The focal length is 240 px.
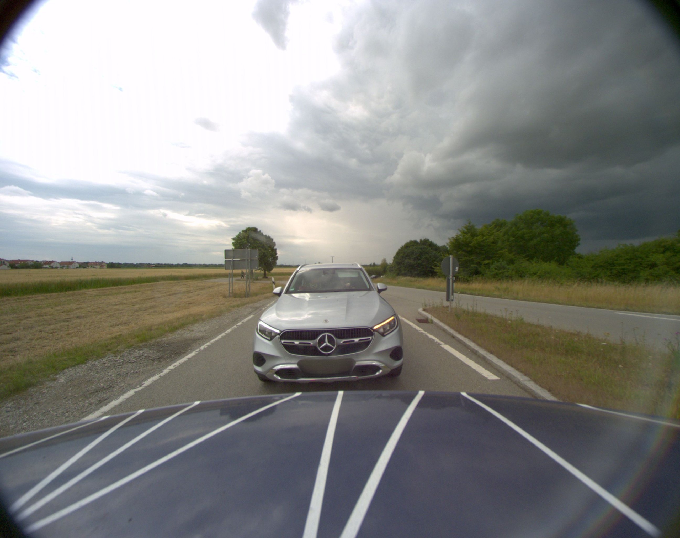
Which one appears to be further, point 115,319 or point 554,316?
point 115,319

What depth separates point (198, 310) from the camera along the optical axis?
10726 mm

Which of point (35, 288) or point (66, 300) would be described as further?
point (35, 288)

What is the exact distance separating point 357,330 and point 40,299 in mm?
21536

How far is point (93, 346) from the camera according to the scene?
5452mm

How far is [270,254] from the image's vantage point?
43418mm

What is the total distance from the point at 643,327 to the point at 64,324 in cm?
1768

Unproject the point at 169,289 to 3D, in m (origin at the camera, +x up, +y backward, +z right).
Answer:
(-1.45, -19.92, -14.31)

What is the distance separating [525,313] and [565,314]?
1.45 metres

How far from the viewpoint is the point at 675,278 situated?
49.2 ft

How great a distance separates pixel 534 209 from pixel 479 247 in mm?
9663

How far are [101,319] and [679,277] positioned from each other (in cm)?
3090

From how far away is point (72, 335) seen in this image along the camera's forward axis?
664 centimetres

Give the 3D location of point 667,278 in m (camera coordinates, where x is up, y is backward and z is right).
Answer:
(-0.41, -15.28, 20.85)

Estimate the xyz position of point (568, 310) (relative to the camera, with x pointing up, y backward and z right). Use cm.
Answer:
(-151, -945, 898)

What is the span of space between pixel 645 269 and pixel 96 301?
34.5 metres

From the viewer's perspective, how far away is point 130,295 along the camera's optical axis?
15.5m

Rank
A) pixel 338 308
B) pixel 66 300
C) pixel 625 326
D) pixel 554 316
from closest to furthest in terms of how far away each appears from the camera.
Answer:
pixel 338 308 < pixel 625 326 < pixel 554 316 < pixel 66 300

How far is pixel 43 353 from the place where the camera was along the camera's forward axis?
17.1 feet

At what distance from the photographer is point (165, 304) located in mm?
12453

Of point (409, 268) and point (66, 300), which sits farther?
point (409, 268)

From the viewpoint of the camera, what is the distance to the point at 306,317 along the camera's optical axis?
3.05 m

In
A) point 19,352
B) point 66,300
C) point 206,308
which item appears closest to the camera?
point 19,352
